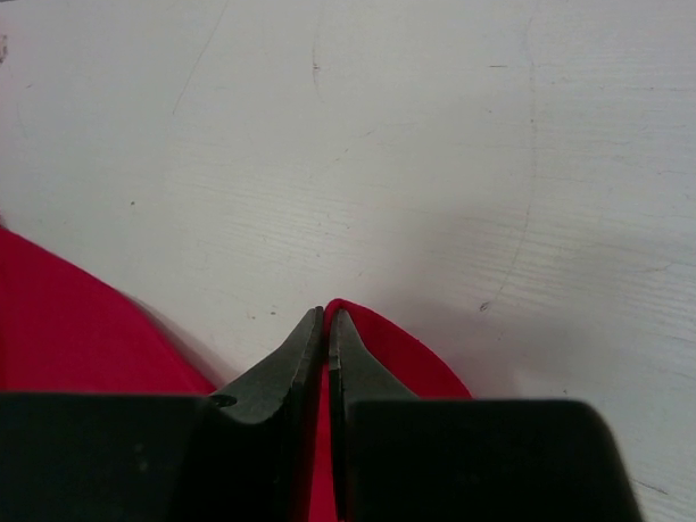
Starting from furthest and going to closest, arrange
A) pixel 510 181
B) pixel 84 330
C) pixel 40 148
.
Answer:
1. pixel 40 148
2. pixel 84 330
3. pixel 510 181

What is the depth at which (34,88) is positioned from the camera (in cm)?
40.9

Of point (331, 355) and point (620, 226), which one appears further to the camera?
point (620, 226)

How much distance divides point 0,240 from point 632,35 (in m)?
0.506

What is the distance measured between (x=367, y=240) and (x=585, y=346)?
11.5 cm

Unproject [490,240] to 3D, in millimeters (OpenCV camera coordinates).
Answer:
(67, -10, 210)

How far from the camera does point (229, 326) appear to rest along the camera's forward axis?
11.13 inches

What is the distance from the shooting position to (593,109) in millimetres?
194

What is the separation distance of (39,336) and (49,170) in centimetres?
14.6

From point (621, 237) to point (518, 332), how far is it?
0.059 m

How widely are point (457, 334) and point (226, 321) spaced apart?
14.8 centimetres

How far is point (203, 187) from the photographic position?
300 mm

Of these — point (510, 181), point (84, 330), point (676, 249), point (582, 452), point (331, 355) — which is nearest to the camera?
point (582, 452)

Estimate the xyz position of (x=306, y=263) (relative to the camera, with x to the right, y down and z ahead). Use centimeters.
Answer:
(-2.4, 0.1, 25.8)

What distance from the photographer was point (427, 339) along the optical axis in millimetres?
222

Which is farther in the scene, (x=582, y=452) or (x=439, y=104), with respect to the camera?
(x=439, y=104)

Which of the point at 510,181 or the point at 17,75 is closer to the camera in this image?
the point at 510,181

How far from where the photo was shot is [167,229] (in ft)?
1.031

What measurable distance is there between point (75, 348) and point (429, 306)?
0.301 meters

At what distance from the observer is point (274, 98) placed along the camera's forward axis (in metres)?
0.276

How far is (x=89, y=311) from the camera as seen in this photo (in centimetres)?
35.0

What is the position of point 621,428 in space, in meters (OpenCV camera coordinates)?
(0.113, 0.069, 0.181)

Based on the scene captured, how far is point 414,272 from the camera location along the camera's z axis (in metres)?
0.227
